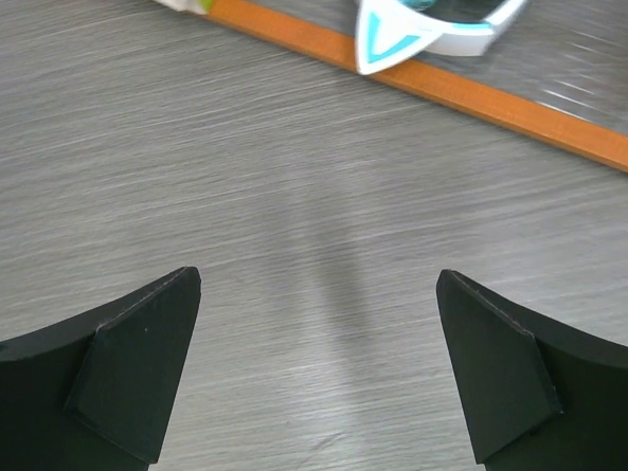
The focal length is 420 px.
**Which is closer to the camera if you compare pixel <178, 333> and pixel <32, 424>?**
Pixel <32, 424>.

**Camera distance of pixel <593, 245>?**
11.0 in.

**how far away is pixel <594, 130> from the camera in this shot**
10.4 in.

